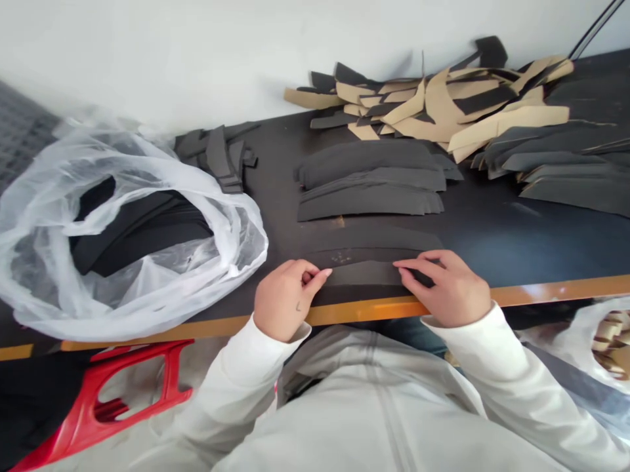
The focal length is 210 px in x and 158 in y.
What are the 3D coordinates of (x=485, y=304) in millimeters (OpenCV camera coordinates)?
(185, 100, 225)

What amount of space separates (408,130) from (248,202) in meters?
0.363

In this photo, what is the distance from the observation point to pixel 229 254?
1.045 feet

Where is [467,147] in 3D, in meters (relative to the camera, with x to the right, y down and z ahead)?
(0.262, -0.201, 0.355)

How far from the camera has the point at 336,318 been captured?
29.0cm

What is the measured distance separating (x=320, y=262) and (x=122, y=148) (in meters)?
0.441

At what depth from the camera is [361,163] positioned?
0.330 m

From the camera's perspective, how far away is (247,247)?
350mm

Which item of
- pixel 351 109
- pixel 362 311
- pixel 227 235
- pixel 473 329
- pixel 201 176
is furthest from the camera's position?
pixel 351 109

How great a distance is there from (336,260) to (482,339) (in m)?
0.198

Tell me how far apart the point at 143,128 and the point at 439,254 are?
2.180ft

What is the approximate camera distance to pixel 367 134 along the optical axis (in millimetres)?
430

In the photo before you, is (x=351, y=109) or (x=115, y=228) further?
(x=351, y=109)

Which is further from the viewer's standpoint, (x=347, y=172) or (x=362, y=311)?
(x=347, y=172)

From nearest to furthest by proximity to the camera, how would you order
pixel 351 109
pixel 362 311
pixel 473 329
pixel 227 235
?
pixel 473 329
pixel 362 311
pixel 227 235
pixel 351 109

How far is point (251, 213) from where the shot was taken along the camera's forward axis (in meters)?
0.340

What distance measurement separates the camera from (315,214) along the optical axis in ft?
1.147

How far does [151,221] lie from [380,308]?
40.5 centimetres

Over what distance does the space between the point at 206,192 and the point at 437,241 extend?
0.399m

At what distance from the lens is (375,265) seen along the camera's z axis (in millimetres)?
300

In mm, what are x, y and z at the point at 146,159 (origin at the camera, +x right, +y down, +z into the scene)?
(-271, -162, 342)

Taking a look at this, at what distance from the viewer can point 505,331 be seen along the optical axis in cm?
22.6
